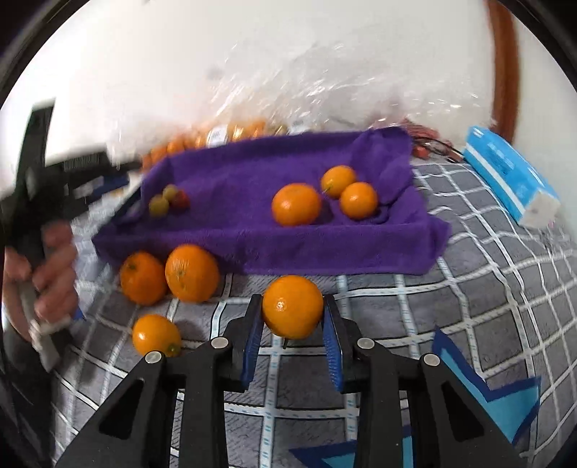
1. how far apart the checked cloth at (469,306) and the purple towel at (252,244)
15.8 cm
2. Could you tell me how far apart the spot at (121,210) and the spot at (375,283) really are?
30.0 cm
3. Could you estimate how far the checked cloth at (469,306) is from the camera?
11.3 cm
